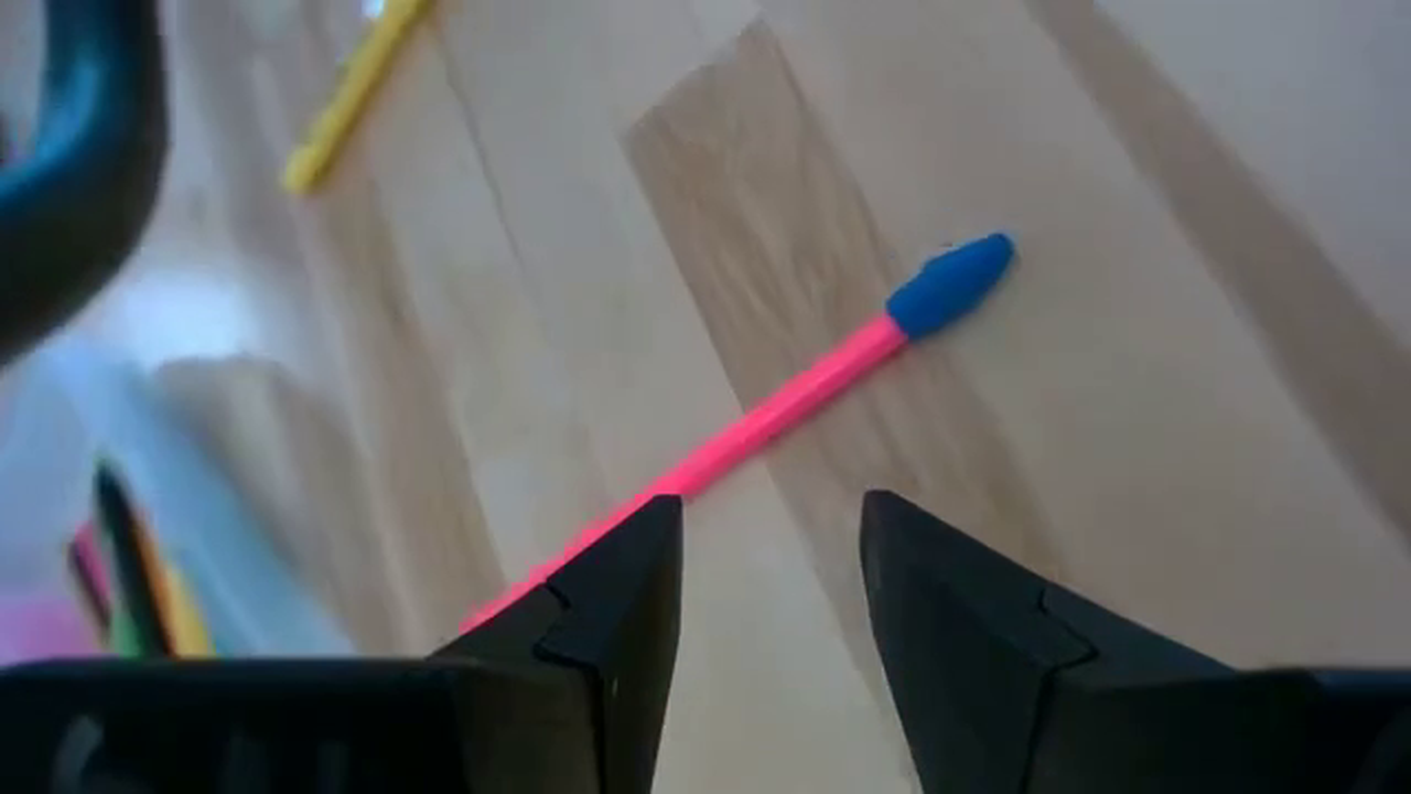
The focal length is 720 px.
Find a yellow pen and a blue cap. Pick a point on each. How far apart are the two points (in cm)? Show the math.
Yellow pen: pixel (364, 67), depth ≈ 23.4 cm
Blue cap: pixel (962, 274), depth ≈ 13.5 cm
Gap in the image plane ≈ 18.4 cm
Depth gap = 23.4 − 13.5 = 9.9 cm
Distance = √(gap in the image plane² + depth gap²) = √(18.4² + 9.9²) = 20.9 cm
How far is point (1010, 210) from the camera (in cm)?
13.6
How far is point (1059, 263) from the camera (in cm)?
13.2
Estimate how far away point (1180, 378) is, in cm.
12.1
